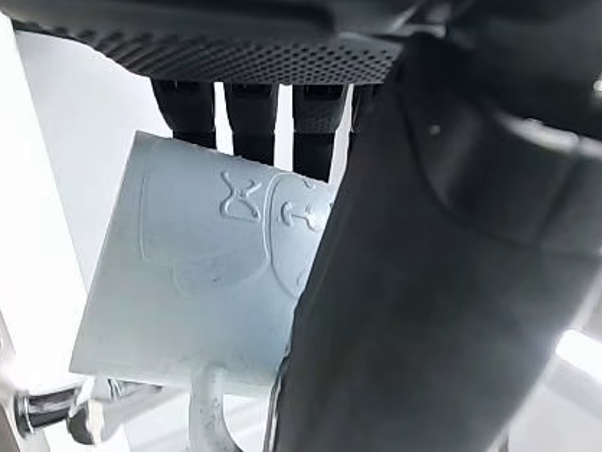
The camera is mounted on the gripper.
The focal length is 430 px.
Question: What's the camera depth reading for point (179, 285)? (Unit: centimetres) A rough figure will do. Tell me briefly.
Answer: Judging by eye, point (179, 285) is 11cm from the camera.

Question: Hey, which is nearer the camera, point (475, 141) or point (205, 304)? Answer in a sentence.
Answer: Weighing point (475, 141) against point (205, 304) for camera distance, the nearer is point (475, 141).

Question: Give me the depth of point (203, 156). (Unit: centimetres) A rough figure will do. Tell me briefly.
Answer: The distance between the lens and point (203, 156) is 11cm.

Question: Point (317, 385) vs point (259, 377), which is nearer the lens? Answer in a sentence.
Answer: Comparing point (317, 385) and point (259, 377), the smaller distance from the camera belongs to point (317, 385).

Question: What is the distance between the camera and point (183, 374)? (Unit: centimetres) A rough figure will do. Tell me briefly.
Answer: Point (183, 374) is at a depth of 10cm.

Question: Between point (205, 304) and point (475, 141), how far is it? (Unit: centimetres) A rough figure will do. Tell me briefly.
Answer: Between point (475, 141) and point (205, 304), the distance is 8cm.

